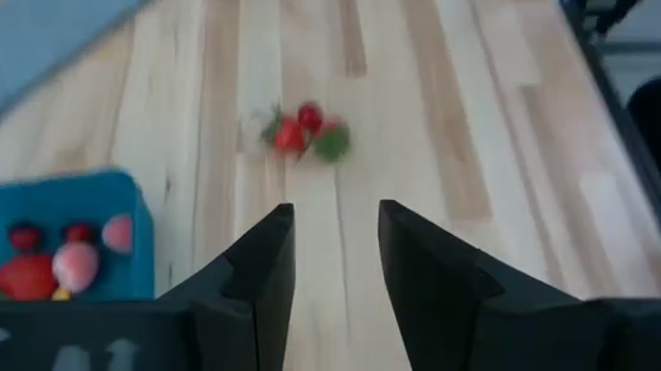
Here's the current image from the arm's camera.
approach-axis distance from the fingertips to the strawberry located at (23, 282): 14.0 cm.
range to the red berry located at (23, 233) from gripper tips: 30.5 cm.
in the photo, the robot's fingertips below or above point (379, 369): Above.
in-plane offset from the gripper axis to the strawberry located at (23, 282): Left: 20.6 cm; down: 13.2 cm.
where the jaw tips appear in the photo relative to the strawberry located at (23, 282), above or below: Above.
